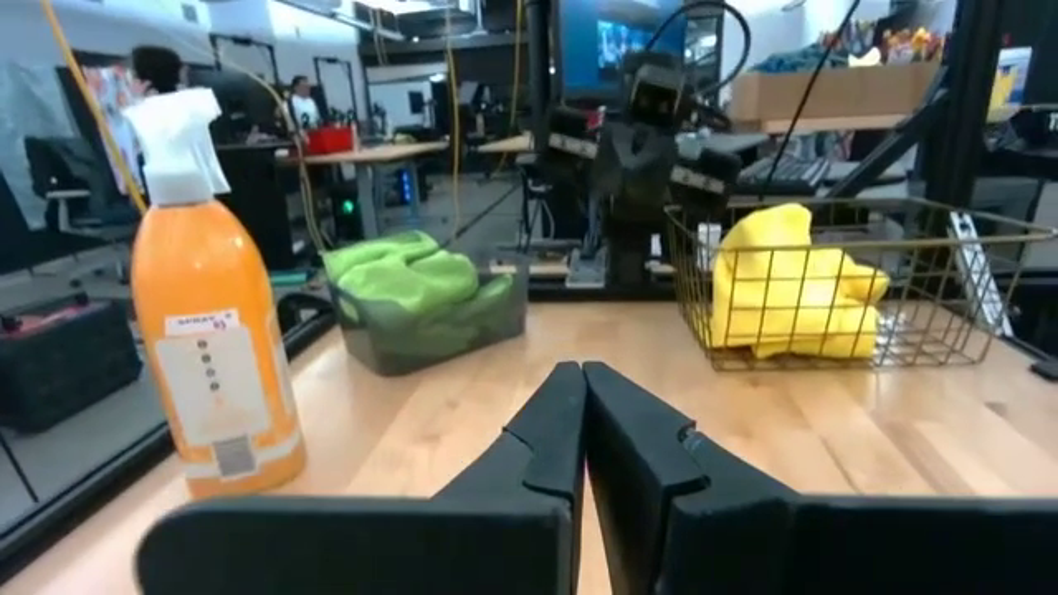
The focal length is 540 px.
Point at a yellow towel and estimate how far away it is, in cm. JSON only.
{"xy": [795, 296], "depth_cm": 48.7}
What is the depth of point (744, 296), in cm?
49.6
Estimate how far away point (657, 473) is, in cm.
6.4
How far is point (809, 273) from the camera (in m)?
0.494
